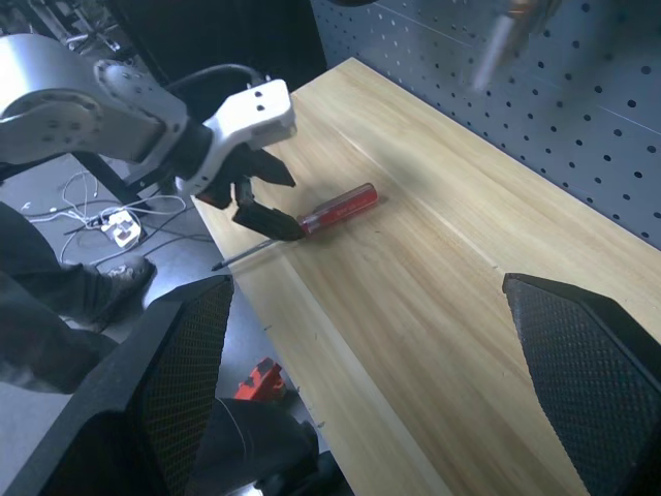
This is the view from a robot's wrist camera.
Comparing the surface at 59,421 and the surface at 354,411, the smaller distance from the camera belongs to the surface at 59,421.
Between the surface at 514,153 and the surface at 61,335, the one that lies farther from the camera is the surface at 61,335.
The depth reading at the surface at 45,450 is 2.1 inches.
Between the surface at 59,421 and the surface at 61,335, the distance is 38.4 inches.
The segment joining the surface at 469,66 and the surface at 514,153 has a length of 3.5 inches.
